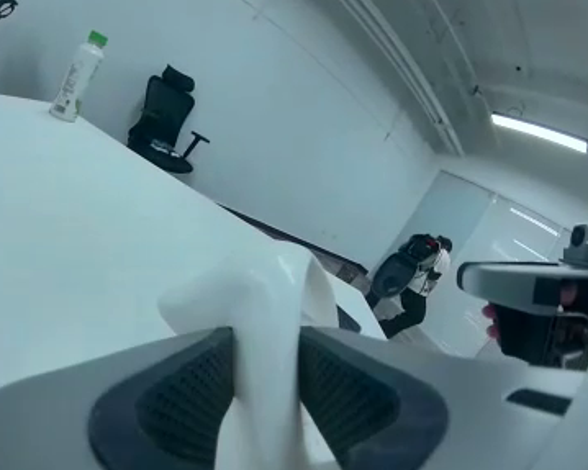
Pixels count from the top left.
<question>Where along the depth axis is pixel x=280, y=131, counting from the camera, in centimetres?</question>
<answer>273.1 cm</answer>
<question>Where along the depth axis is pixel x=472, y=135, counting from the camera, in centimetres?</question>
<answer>391.2 cm</answer>
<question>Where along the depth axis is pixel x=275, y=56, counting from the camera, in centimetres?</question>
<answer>224.7 cm</answer>
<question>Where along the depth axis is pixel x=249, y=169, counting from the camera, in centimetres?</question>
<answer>280.6 cm</answer>
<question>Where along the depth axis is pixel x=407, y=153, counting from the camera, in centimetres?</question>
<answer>391.8 cm</answer>
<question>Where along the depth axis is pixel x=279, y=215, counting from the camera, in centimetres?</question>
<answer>335.2 cm</answer>
